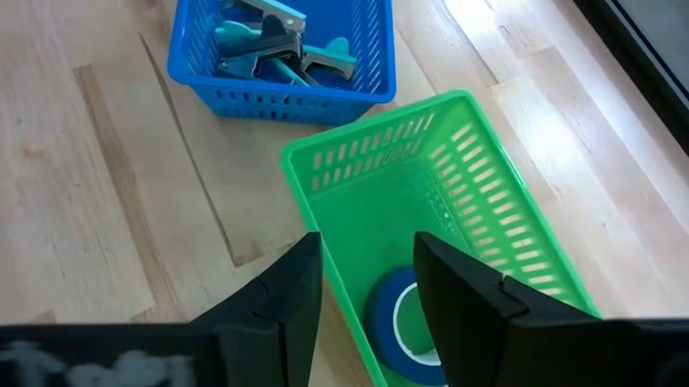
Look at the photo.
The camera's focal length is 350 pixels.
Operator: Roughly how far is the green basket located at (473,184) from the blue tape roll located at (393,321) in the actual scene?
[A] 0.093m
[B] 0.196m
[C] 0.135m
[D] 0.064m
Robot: [A] 0.093m
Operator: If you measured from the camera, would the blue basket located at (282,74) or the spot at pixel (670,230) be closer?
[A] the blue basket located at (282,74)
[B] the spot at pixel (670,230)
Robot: [A] the blue basket located at (282,74)
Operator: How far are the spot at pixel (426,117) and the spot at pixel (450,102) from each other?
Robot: 0.015m.
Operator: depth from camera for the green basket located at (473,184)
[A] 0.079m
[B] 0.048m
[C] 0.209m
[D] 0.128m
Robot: [C] 0.209m
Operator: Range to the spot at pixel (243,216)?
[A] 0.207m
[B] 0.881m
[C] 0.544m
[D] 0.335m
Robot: [A] 0.207m
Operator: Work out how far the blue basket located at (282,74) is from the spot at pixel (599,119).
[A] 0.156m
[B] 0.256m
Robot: [B] 0.256m
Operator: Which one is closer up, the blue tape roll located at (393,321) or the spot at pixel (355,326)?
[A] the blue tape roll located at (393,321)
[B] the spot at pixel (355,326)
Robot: [B] the spot at pixel (355,326)
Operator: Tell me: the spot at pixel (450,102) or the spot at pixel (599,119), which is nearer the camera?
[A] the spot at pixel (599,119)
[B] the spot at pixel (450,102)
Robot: [B] the spot at pixel (450,102)
